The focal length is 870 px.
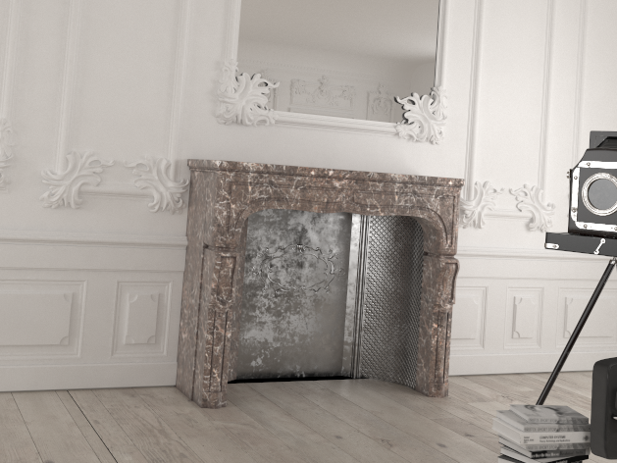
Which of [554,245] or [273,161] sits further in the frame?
[273,161]

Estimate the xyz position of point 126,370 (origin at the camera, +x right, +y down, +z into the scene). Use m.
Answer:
(-0.97, 0.73, 4.71)

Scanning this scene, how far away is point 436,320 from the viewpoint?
5.04 meters

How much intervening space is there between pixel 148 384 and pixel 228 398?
1.47 feet

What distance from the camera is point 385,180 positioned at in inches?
188

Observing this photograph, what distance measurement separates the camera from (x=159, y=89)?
467 cm

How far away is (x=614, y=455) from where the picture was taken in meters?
3.32

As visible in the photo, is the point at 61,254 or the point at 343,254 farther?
the point at 343,254

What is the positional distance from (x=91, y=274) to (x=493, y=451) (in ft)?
7.15

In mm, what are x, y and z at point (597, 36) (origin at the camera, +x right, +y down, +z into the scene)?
(2021, -1356, 5968)

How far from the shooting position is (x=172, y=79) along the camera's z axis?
4689 mm

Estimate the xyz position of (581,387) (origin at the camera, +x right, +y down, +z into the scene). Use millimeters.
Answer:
(1698, 963, 5587)

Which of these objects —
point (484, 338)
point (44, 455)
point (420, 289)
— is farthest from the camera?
point (484, 338)

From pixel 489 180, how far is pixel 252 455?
8.75 feet

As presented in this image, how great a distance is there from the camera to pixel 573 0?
5.85m

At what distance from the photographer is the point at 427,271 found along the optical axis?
5.09 m

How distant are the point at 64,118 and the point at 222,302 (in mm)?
1253

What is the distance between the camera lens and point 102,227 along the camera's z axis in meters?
4.61

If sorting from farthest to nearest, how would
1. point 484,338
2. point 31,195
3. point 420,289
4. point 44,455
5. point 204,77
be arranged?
point 484,338 → point 420,289 → point 204,77 → point 31,195 → point 44,455

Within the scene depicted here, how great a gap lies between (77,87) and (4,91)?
37 cm

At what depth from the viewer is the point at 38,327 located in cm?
450

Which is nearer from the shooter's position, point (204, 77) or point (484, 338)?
point (204, 77)

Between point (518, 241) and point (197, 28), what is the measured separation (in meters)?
2.56
